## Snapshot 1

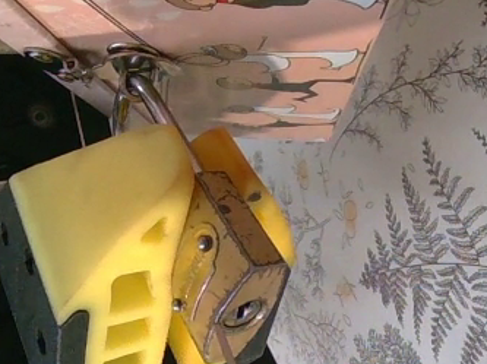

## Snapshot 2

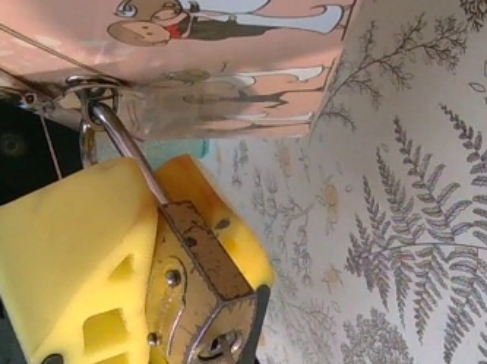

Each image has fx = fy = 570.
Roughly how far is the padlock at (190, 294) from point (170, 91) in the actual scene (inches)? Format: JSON {"estimate_in": 2}
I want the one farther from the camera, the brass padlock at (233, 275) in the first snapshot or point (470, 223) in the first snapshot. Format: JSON {"estimate": "point (470, 223) in the first snapshot"}
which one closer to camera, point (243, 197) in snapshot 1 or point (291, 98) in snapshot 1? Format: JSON {"estimate": "point (243, 197) in snapshot 1"}
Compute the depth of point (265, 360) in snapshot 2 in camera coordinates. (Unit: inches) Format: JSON {"estimate_in": 17}
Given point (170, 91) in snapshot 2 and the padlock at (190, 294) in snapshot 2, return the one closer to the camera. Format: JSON {"estimate": "padlock at (190, 294) in snapshot 2"}
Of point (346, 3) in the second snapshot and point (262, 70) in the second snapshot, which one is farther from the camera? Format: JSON {"estimate": "point (262, 70) in the second snapshot"}
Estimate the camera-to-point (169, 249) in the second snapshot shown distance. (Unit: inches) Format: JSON {"estimate_in": 4}
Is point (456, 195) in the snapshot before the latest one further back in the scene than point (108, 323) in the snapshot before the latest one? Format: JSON {"estimate": true}
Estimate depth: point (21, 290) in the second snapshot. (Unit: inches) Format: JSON {"estimate_in": 4}
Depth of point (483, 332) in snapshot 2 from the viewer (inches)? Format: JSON {"estimate_in": 8}
